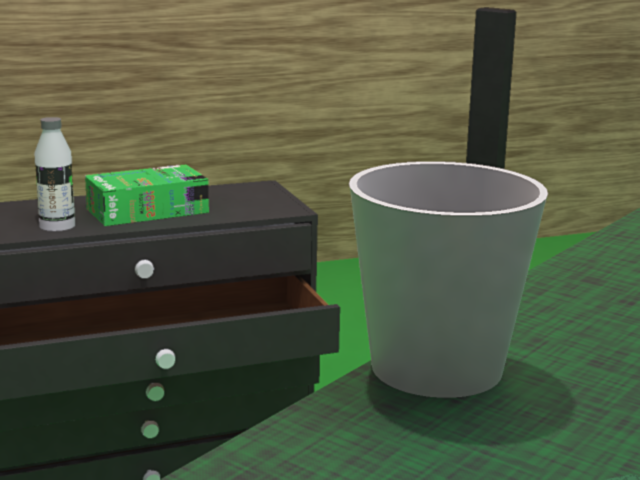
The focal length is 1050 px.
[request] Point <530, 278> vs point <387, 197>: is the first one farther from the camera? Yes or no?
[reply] yes
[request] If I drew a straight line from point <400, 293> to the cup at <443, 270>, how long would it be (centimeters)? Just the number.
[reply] 2.3
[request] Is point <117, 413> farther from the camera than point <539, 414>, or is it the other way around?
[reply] point <117, 413>
